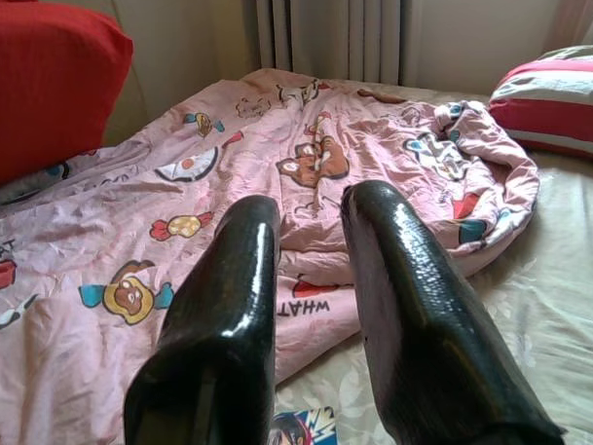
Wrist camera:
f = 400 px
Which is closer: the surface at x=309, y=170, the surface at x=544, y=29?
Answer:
The surface at x=309, y=170
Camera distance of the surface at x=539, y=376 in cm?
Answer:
38.0 centimeters
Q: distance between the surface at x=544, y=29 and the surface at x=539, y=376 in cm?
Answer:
93.5 centimeters
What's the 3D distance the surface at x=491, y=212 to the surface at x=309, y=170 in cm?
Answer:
32.5 centimeters
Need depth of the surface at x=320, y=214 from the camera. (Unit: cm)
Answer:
58.7 centimeters
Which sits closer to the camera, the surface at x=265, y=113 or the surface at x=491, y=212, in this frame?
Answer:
The surface at x=491, y=212
